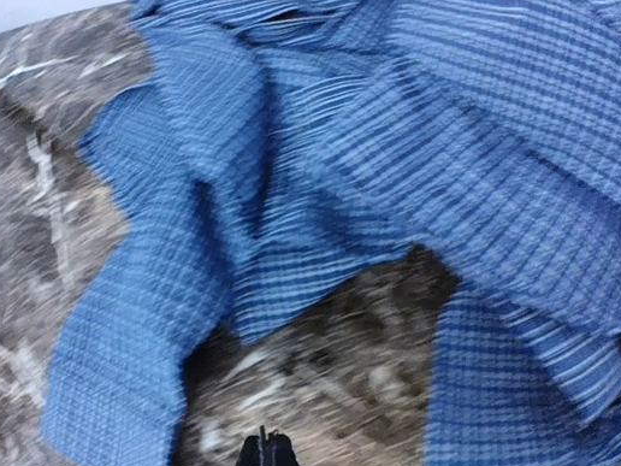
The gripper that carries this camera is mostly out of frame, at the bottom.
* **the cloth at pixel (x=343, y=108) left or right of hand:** Right
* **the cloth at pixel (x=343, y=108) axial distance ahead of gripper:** 5 inches
